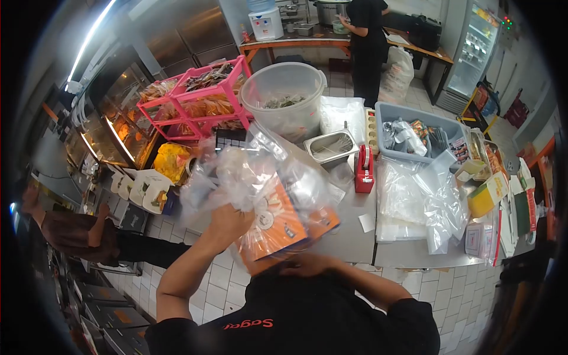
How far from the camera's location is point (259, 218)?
0.31 m

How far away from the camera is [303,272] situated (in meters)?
0.42

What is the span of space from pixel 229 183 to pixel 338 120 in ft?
2.18

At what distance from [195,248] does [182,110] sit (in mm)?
632

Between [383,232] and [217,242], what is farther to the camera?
[383,232]

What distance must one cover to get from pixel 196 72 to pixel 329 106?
624mm

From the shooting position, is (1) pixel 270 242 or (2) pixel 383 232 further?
(2) pixel 383 232

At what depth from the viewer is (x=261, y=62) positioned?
204.2cm

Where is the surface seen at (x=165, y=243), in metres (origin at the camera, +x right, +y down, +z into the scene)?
(-1.411, 0.807, 1.632)

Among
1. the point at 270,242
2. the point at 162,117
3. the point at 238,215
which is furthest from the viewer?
the point at 162,117

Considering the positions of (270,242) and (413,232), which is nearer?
(270,242)

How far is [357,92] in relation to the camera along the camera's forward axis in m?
1.68

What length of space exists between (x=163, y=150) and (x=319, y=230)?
88.0cm

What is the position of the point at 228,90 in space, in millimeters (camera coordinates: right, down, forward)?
(-197, -274, 531)

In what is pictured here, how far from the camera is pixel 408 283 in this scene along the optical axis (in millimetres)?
1027

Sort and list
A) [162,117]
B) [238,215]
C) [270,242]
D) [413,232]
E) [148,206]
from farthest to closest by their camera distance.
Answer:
[162,117], [148,206], [413,232], [270,242], [238,215]

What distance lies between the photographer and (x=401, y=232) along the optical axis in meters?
0.52

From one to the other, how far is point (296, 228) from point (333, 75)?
2.50m

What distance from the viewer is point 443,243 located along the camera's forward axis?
45.3 centimetres

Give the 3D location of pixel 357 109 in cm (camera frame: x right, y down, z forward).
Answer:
(31.8, -29.9, 76.8)

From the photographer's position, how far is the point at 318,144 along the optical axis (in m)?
0.66

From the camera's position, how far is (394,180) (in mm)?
549

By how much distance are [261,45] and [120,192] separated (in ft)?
5.89
